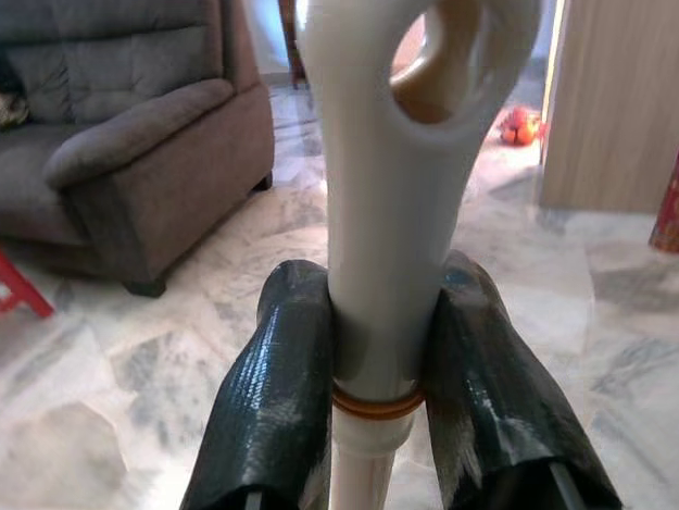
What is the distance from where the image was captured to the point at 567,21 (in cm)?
122.8

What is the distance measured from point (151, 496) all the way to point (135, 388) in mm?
312

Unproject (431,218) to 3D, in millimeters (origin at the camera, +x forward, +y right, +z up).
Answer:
(67, 14, 6)

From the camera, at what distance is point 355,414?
92mm

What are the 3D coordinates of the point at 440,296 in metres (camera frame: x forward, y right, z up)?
(0.083, 0.019, -0.008)

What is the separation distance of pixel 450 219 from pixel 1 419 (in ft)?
4.633

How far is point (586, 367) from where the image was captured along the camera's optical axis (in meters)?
0.999

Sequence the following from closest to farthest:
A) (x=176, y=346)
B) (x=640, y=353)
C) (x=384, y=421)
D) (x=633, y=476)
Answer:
(x=384, y=421), (x=633, y=476), (x=640, y=353), (x=176, y=346)

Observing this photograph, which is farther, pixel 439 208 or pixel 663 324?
pixel 663 324

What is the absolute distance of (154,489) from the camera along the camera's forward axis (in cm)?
90.5

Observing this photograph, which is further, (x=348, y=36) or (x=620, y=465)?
(x=620, y=465)

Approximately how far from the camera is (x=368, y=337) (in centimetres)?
7.9

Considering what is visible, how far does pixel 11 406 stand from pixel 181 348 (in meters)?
0.436

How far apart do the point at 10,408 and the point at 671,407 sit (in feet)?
5.076

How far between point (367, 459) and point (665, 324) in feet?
4.057

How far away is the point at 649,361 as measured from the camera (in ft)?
3.235

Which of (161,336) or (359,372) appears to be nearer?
(359,372)

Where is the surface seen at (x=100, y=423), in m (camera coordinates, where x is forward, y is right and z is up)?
(1.056, -0.572, -0.404)

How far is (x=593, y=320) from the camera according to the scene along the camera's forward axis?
3.624 feet

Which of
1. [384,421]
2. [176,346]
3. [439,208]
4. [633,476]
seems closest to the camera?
[439,208]

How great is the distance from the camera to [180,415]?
104.6 centimetres

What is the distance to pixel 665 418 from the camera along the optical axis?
34.78 inches
